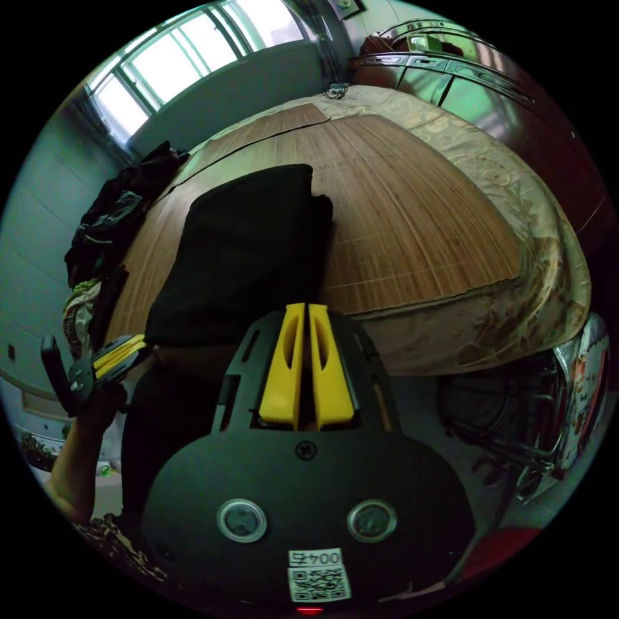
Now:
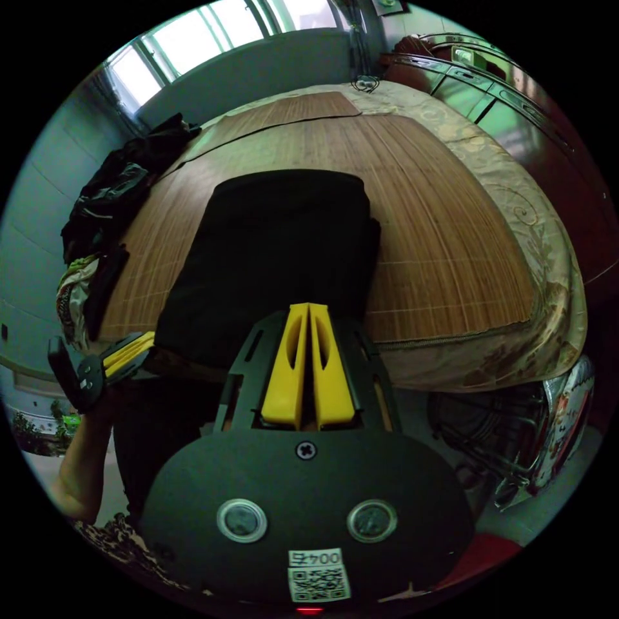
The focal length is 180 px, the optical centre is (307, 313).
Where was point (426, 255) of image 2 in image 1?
[386, 228]
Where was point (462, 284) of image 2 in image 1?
[429, 249]
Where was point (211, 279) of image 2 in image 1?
[189, 278]
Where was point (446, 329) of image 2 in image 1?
[415, 295]
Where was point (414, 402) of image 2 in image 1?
[421, 399]
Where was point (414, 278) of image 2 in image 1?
[375, 250]
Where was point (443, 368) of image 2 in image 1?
[425, 343]
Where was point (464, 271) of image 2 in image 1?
[430, 236]
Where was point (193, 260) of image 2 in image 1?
[177, 267]
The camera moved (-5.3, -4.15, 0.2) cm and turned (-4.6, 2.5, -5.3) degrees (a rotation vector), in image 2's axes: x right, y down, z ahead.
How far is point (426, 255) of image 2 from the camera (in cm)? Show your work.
In image 1: (386, 228)
Lens distortion: too large to triangulate
Estimated depth ≈ 20.4 cm
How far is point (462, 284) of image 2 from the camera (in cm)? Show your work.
In image 1: (429, 249)
Lens distortion: too large to triangulate
Estimated depth ≈ 18.1 cm
